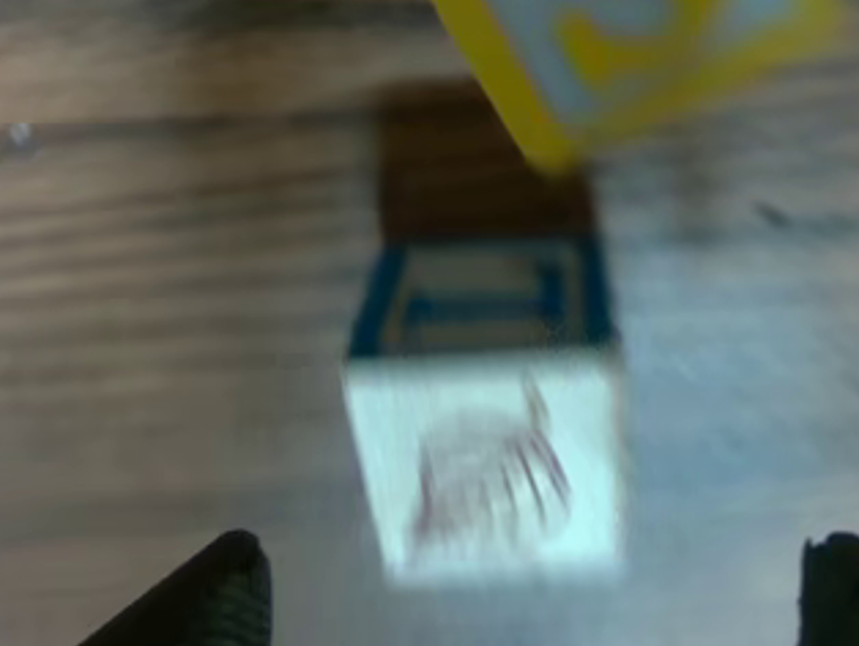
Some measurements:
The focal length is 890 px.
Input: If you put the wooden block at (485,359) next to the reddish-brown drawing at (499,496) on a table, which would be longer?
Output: The wooden block
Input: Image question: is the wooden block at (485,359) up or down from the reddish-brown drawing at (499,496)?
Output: Up
